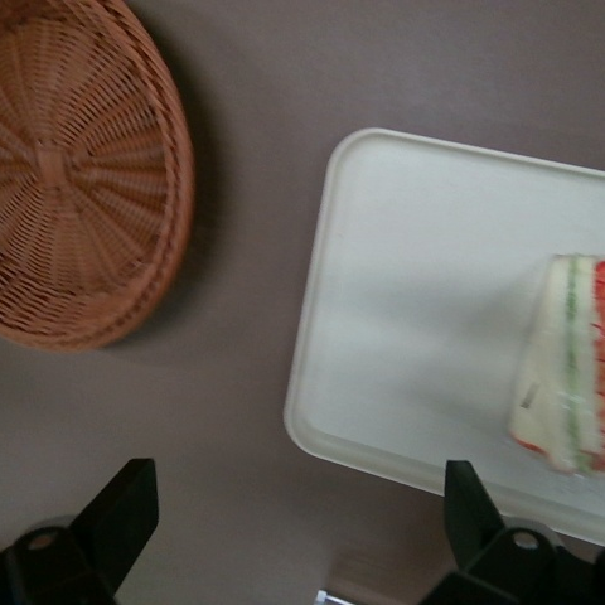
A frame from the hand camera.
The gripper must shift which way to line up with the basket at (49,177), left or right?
That's left.
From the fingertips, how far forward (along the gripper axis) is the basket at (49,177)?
0.267 meters.
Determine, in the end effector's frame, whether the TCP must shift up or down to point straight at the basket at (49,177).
It's up in the gripper's frame.
